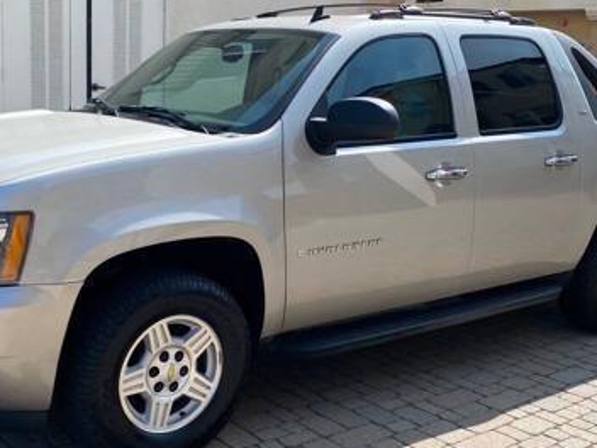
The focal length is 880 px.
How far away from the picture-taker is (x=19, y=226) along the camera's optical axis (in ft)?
10.7

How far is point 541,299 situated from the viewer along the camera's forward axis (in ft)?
17.7

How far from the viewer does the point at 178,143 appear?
3.76 m

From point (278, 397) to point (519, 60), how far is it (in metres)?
2.41

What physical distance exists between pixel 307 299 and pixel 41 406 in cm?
133

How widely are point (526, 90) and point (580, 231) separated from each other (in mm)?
957

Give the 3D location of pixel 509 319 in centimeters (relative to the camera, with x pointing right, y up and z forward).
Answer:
(147, -67, 631)

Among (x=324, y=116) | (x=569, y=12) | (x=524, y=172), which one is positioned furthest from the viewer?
(x=569, y=12)

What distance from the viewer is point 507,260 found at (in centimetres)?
512

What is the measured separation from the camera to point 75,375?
137 inches

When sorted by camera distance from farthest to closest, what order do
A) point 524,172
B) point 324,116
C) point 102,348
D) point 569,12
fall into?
point 569,12 → point 524,172 → point 324,116 → point 102,348

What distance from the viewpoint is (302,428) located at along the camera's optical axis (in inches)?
170

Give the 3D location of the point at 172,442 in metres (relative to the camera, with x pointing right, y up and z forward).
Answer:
(-0.54, -0.94, 3.80)

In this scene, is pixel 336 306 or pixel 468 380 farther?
pixel 468 380

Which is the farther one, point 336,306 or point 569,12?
point 569,12

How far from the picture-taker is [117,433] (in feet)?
11.8

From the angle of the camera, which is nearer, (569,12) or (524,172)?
(524,172)

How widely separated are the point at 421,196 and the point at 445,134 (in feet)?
1.34

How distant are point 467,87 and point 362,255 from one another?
121 centimetres

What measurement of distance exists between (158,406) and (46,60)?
6.48 m

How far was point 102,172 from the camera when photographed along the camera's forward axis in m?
3.45

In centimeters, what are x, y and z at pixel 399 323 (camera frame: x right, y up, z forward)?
(52, -51, 461)

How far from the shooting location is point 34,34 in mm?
9165
